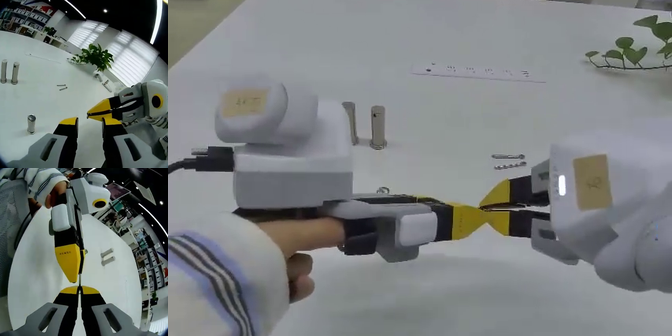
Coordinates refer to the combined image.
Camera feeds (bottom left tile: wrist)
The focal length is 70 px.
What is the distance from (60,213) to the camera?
0.077m

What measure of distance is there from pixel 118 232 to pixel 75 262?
2.425 meters

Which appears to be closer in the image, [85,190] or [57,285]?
[85,190]

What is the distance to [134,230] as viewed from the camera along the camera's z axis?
14.341 feet

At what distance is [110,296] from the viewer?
268mm

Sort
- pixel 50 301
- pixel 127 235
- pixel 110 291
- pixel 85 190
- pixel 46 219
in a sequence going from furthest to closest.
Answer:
pixel 127 235 > pixel 110 291 > pixel 46 219 > pixel 50 301 > pixel 85 190

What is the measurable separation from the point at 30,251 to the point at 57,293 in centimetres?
13.2

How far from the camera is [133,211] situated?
4070mm

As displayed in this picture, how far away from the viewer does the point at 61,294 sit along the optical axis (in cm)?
7.4

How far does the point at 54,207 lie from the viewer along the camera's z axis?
0.076 m

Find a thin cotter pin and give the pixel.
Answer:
(80,279)

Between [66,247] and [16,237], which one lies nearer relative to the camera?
[66,247]

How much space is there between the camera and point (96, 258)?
0.319 metres

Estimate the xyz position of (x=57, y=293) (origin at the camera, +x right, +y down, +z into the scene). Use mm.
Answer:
(-66, 104, 159)

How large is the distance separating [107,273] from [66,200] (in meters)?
0.322

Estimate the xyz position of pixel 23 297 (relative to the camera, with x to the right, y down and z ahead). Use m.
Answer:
(-0.131, 0.102, 0.100)

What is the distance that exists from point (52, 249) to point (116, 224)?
2308 mm

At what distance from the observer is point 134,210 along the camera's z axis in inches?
155.17
